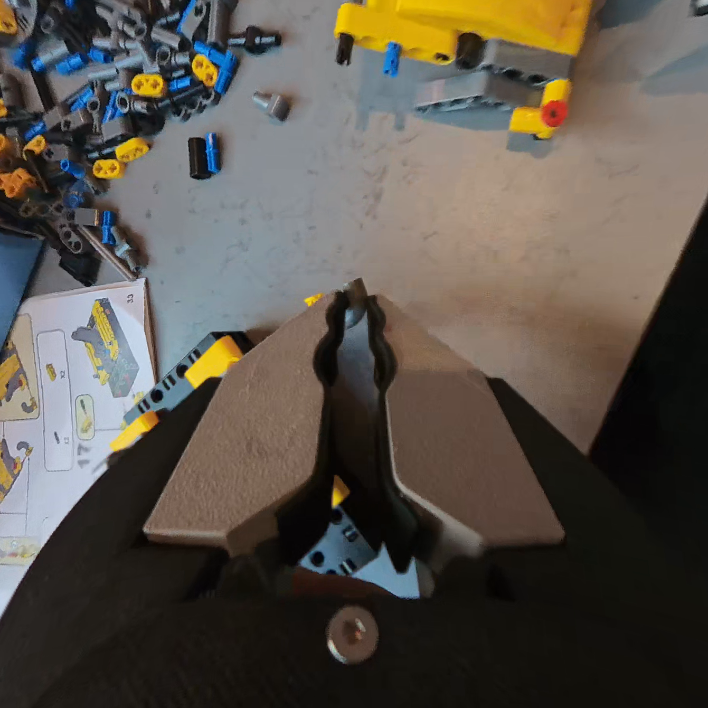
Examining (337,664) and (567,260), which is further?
(567,260)

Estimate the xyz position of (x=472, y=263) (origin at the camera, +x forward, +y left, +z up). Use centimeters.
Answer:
(16.2, -4.6, 3.6)

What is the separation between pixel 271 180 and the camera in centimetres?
18.1

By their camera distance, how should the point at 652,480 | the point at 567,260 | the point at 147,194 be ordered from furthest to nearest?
the point at 652,480, the point at 147,194, the point at 567,260

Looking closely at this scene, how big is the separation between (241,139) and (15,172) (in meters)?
0.122

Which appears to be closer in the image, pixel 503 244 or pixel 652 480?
pixel 503 244

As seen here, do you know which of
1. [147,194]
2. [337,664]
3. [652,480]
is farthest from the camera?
[652,480]

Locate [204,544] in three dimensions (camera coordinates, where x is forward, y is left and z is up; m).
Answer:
(0.065, 0.022, -0.028)

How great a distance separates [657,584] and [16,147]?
0.961 ft

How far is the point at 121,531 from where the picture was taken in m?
0.066

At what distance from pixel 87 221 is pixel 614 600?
0.235 m

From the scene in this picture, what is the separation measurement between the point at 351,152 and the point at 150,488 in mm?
148

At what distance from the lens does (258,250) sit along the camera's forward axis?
18.6cm

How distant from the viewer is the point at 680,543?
24.6cm

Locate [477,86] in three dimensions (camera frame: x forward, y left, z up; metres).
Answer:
(0.139, -0.042, 0.091)

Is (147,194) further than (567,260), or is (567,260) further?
(147,194)

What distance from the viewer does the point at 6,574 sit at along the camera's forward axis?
8.73 inches

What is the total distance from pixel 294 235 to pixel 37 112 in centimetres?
15.0

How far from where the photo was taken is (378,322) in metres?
0.117

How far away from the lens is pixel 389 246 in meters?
0.170

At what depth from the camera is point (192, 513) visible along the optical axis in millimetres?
69

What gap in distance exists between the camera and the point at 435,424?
3.32 inches

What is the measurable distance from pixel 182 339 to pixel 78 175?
9.2cm
